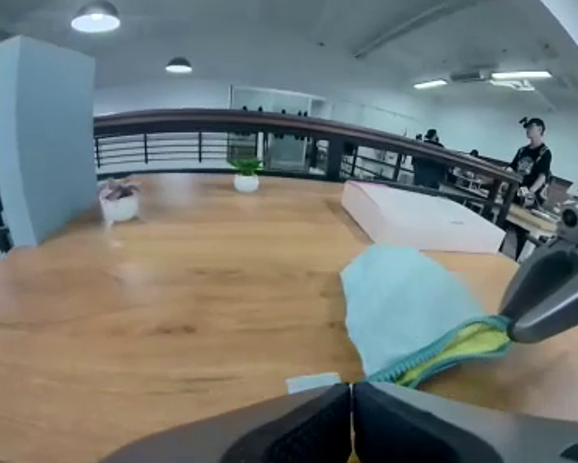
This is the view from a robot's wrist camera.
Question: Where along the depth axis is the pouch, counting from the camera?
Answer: 18.4 centimeters

